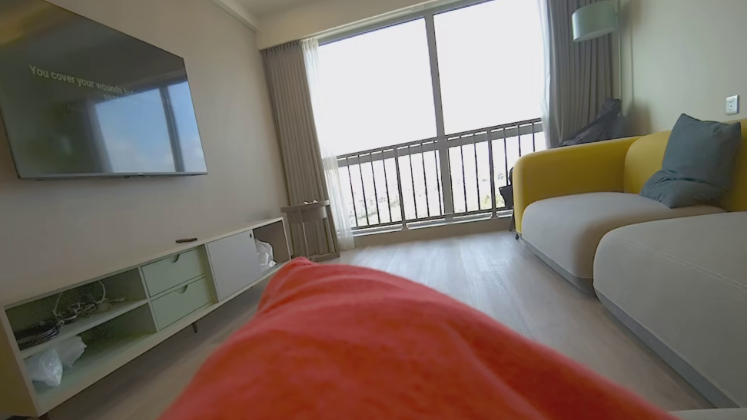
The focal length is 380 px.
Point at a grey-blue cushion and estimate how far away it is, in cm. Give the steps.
Location: (689, 182)
Endpoints: (676, 207), (719, 122)
Size in the image = √((719 − 676)² + (207 − 122)²) = 95 px
Real size ≈ 34.1 cm
Depth = focal length × real size / size in the image = 380 × 34.1 / 95 = 136.4 cm
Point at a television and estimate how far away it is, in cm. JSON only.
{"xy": [91, 88], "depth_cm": 171.3}
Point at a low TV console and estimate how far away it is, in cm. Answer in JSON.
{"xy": [177, 284], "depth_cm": 174.8}
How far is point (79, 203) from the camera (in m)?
1.710
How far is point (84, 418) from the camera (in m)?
1.379
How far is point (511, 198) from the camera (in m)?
3.154
